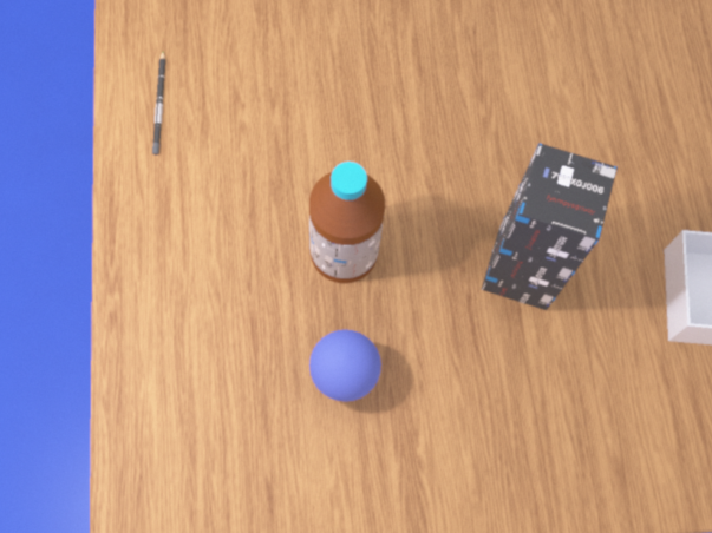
How far does the camera sit from point (363, 237)? Use meters. Round it. The camera is 0.81 m from point (363, 237).
Let me check the distance from the box at (549, 226) to the pencil at (158, 105). Use meters. Round it. I'd say 0.45 m.
From the viewpoint of this shot, is point (364, 78) under 0.5 m away? Nope.
I wonder if the ball at (345, 366) is further away from the camera than the pencil at (158, 105). Nope.
